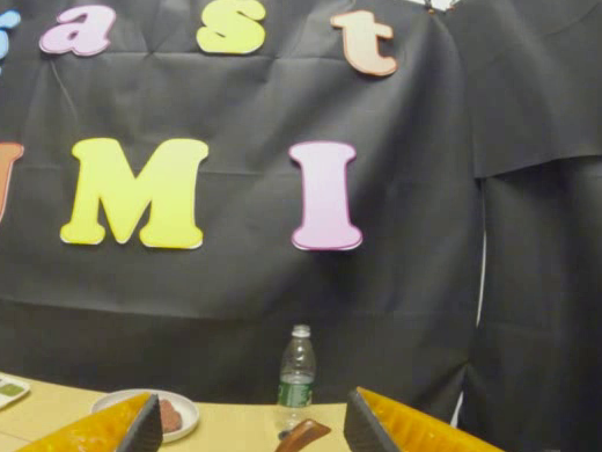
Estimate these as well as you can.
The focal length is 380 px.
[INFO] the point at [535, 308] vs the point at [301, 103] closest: point at [535, 308]
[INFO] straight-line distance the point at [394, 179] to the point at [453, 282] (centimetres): 35.3
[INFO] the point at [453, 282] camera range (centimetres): 94.7
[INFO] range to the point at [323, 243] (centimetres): 89.3
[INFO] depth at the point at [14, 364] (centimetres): 65.7
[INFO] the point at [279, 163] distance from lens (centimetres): 92.2
